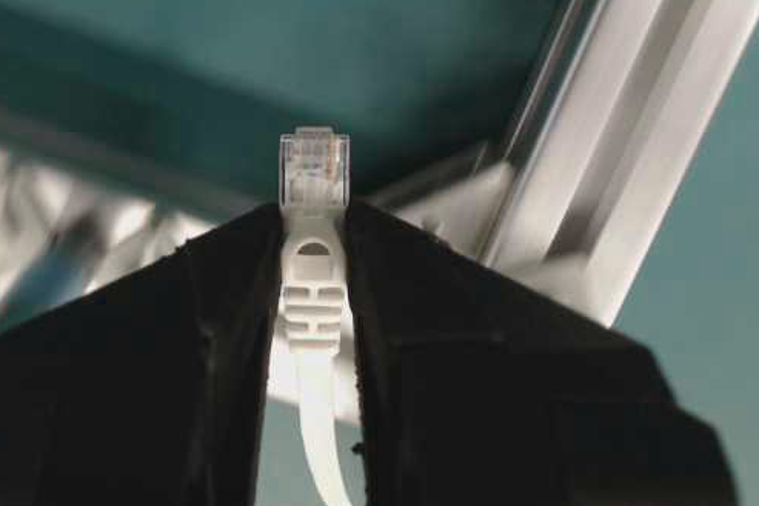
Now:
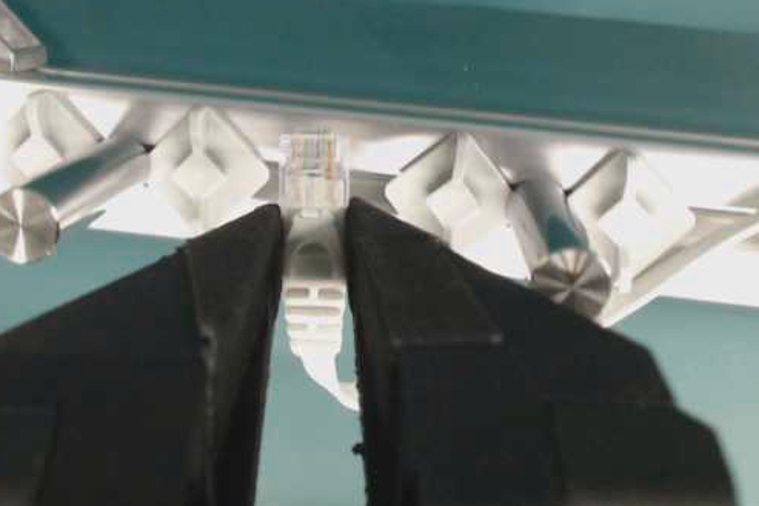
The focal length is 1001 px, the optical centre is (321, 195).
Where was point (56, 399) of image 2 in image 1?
on the gripper
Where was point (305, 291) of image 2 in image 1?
moved
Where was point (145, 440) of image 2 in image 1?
on the gripper
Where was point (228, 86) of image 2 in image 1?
out of view
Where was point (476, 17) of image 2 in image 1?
out of view
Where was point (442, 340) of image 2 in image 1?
on the gripper
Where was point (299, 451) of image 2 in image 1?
out of view
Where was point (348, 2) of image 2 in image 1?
out of view
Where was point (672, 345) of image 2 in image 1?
out of view
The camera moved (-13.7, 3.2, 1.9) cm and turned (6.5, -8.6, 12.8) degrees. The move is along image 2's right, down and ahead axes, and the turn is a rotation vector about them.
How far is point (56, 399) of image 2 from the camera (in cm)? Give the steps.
In image 1: it moves with the camera, so can't triangulate
Depth by eye ≈ 8.0 cm
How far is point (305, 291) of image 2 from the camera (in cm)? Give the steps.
In image 1: it moved, so can't triangulate
Depth by eye ≈ 15.8 cm
